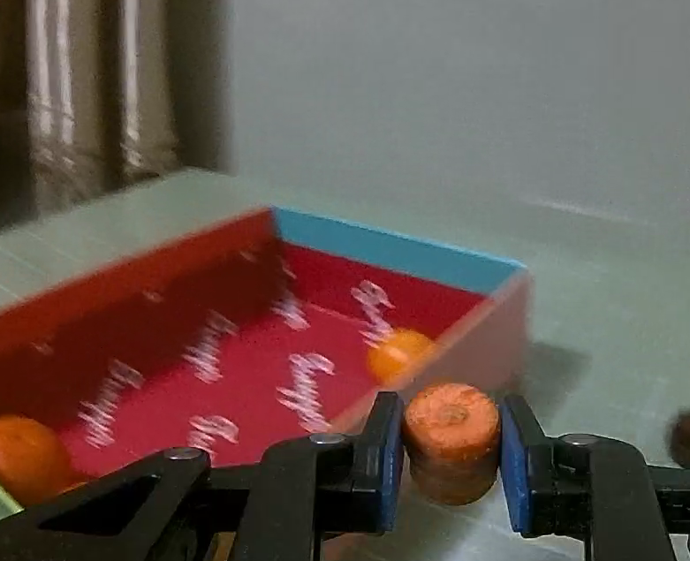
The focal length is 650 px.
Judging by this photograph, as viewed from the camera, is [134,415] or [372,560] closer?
[372,560]

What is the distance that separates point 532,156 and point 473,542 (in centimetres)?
38.4

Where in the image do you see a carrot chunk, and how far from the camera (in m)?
(453, 440), 0.117 m

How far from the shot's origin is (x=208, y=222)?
1.808 ft

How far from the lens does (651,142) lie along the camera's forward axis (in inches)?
18.22

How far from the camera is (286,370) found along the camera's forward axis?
33.1 centimetres

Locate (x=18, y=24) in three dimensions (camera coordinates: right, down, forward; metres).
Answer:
(-0.449, -0.331, 0.762)

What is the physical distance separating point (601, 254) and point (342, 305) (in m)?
0.216

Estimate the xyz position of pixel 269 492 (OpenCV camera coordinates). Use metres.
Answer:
(-0.010, 0.027, 0.082)

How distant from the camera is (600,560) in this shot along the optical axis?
6.3 cm

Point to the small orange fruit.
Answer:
(397, 352)

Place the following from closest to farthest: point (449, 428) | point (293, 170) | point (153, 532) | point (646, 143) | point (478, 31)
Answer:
point (153, 532)
point (449, 428)
point (646, 143)
point (478, 31)
point (293, 170)

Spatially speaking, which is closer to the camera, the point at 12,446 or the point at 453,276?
the point at 12,446

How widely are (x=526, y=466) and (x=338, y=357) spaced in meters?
0.247

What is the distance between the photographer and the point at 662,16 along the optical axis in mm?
426

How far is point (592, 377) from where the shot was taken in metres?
0.316

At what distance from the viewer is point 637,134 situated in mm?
469

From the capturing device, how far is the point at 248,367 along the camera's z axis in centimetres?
33.3

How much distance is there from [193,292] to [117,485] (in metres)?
0.276
